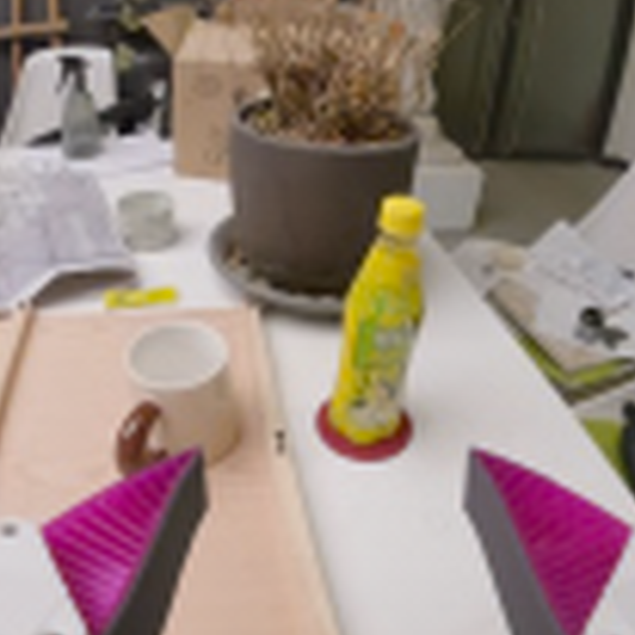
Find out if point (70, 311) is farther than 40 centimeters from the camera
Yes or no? Yes
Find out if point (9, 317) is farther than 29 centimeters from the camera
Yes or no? Yes
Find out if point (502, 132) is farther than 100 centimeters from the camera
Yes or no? Yes
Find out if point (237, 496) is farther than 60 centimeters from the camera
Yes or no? No
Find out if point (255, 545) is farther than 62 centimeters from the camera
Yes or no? No
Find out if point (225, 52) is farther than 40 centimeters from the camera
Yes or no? Yes
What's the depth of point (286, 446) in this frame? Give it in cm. About 44.8 centimeters.
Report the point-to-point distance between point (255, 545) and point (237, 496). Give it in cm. Estimated: 4.9 centimeters.
